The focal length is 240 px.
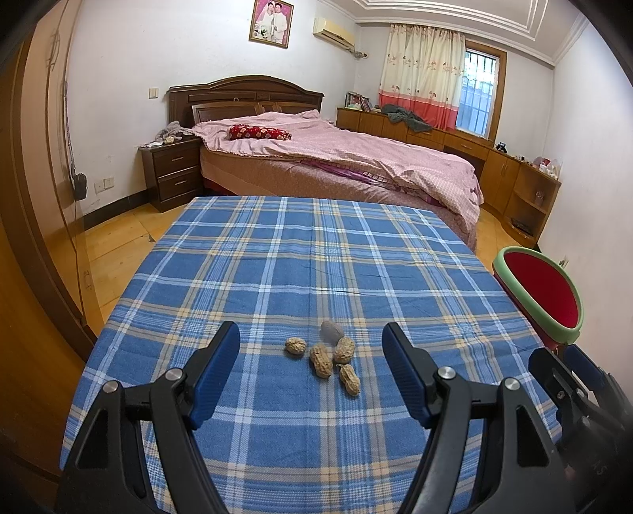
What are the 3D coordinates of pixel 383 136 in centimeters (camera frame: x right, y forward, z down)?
(97.6, 300.6, -175.8)

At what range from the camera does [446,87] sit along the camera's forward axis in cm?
232.5

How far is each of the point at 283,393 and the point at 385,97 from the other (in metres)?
3.946

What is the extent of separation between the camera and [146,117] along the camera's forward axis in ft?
4.393

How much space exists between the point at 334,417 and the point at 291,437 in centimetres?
3.8

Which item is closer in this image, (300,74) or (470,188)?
(470,188)

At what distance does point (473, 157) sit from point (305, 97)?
7.450 feet

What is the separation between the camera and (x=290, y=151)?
1.228 metres

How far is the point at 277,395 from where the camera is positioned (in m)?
0.175

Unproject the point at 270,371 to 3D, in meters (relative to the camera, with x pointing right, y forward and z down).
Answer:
(-0.038, 0.193, 0.095)

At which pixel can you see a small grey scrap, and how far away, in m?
(330, 331), 0.226 m

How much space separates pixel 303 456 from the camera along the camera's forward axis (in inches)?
5.27

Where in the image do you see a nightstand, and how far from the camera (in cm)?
(174, 174), 152.2 cm

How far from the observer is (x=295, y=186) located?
1.202 metres

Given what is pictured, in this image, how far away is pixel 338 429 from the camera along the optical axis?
0.154m

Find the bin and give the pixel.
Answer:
(542, 293)

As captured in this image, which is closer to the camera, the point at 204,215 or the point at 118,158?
the point at 204,215

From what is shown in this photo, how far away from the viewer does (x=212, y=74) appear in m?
1.571

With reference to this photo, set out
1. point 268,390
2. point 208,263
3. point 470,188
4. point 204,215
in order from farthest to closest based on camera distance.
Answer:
1. point 470,188
2. point 204,215
3. point 208,263
4. point 268,390

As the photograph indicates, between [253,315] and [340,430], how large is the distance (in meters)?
0.144

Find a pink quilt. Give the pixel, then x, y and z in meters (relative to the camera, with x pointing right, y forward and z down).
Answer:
[336, 158], at (0.111, 1.093, -0.494)

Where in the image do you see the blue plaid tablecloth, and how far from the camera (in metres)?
[317,253], 0.345 metres
